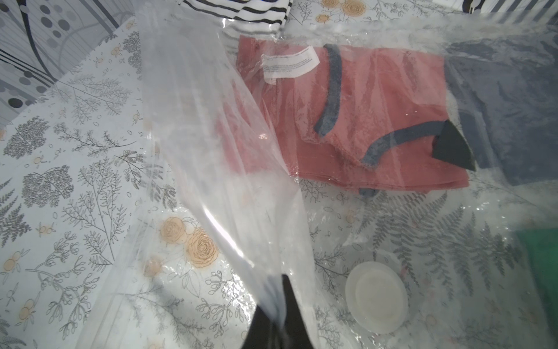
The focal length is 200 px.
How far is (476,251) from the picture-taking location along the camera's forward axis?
195mm

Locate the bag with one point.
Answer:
[211, 136]

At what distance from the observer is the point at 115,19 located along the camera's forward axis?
0.379 metres

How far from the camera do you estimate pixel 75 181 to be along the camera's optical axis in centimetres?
24.5

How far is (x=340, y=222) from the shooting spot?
21.1cm

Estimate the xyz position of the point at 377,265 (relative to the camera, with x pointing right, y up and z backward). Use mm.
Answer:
(101, -84, -196)

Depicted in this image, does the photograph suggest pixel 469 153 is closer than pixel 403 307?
No

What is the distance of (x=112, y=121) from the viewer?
0.892 feet

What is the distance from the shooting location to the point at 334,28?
30.8 centimetres

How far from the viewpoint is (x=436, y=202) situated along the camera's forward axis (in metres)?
0.212

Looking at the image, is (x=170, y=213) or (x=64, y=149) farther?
(x=64, y=149)

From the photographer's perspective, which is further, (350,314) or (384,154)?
(384,154)

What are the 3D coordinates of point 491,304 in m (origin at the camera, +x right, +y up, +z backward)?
(0.198, -0.112, -0.180)

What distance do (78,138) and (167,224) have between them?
0.182 meters

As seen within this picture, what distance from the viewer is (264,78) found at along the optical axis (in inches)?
10.22

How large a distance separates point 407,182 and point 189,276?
251 mm

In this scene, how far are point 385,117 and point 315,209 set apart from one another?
129mm

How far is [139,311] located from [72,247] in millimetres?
108
